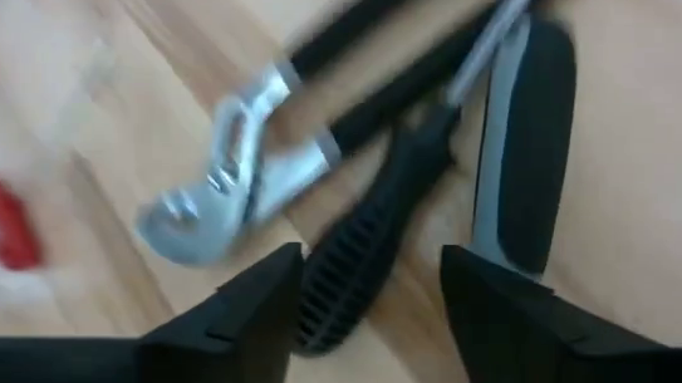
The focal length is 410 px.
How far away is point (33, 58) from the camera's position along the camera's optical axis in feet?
0.765

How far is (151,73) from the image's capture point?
0.644 ft

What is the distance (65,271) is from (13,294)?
1.79 inches

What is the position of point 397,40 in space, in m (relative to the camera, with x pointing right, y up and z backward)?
(0.021, 0.056, -0.151)

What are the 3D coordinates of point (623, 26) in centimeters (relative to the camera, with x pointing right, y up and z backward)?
(8.7, 5.1, -12.5)

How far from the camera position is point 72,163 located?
0.213 metres

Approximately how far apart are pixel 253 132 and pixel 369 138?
46mm

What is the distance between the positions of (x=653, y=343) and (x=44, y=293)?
25.7 cm

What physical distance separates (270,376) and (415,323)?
0.077 metres

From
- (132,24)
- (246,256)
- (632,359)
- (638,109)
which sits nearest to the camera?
(632,359)

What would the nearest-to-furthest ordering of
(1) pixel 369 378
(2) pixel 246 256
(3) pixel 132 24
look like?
(1) pixel 369 378
(2) pixel 246 256
(3) pixel 132 24

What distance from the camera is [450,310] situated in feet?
0.324

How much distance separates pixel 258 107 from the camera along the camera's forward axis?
15.7cm

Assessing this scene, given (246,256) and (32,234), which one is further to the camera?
(32,234)

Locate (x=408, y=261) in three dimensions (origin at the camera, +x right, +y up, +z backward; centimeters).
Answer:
(2.4, -2.5, -14.3)

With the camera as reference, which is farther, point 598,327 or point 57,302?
point 57,302

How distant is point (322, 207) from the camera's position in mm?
157

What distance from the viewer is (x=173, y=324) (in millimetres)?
63

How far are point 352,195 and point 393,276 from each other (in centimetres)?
3.3

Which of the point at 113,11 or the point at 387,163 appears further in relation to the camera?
the point at 113,11

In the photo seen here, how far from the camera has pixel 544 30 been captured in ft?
0.385

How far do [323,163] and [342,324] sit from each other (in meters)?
0.057

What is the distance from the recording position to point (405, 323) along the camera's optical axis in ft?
0.464
